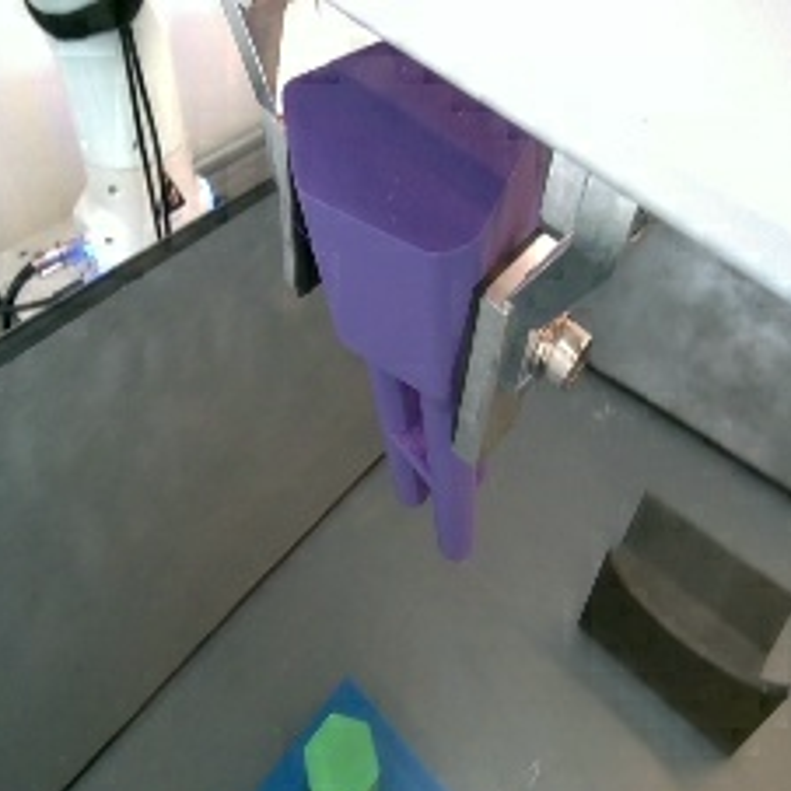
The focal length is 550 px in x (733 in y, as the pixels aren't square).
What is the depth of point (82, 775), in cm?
38.6
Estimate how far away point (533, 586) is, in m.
0.464
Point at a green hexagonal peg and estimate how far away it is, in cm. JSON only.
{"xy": [341, 757], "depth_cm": 29.2}
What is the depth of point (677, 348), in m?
0.557
